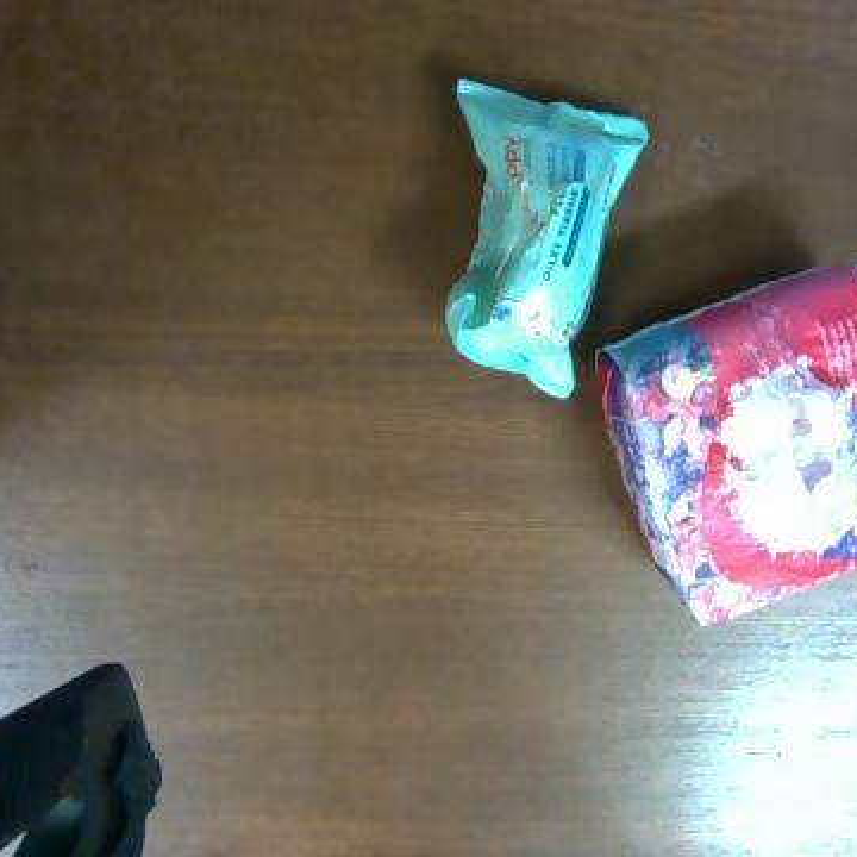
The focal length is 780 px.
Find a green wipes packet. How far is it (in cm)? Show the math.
Pixel: (555, 151)
Endpoints: (494, 367), (554, 103)
Span in pixels = √((554 − 494)² + (367 − 103)²) = 271 px
Real span ≈ 11.4 cm
Distance from the camera = focal length × real span ÷ span in pixels = 780 × 11.4 ÷ 271 = 32.8 cm
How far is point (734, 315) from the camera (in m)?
0.32
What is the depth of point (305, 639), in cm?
37.6
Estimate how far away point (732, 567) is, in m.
0.34
